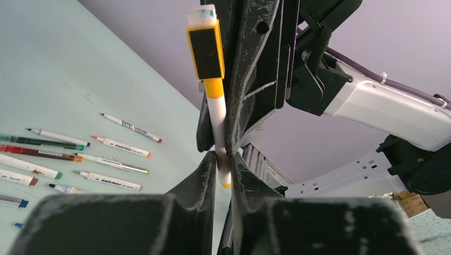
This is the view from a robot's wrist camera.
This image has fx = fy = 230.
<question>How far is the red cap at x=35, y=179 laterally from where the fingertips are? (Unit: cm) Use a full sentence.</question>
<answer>Laterally, the red cap at x=35, y=179 lies away from the gripper tips by 26.5 centimeters to the left.</answer>
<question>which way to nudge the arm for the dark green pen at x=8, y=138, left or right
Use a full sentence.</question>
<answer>For alignment with the dark green pen at x=8, y=138, the direction of travel is left.</answer>
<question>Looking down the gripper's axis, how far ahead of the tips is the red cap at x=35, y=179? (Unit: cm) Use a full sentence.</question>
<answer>In the pointing direction, the distance still to close between the jaws and the red cap at x=35, y=179 is 6.5 centimeters.</answer>
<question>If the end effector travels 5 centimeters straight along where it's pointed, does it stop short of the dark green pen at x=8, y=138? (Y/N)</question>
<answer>Y</answer>
